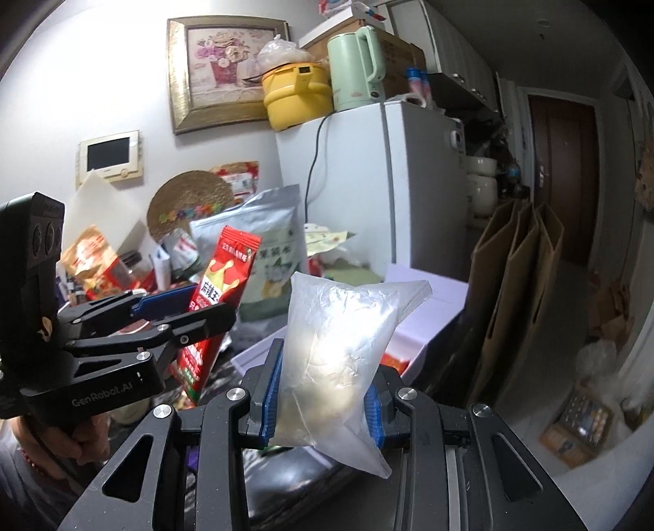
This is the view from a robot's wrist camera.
> I'd like the distance from the camera to the spot at pixel 478,373.
21 inches
> Find the depth of the spot at pixel 435,196.
24 inches
> In terms of depth, which comes first from the camera: the spot at pixel 324,286 or the spot at pixel 480,376?
the spot at pixel 324,286
> Straight-line distance, the spot at pixel 480,376 to the spot at pixel 435,196?
20 inches
> How much farther from the camera is the spot at pixel 364,344 than the spot at pixel 428,415?
2 inches
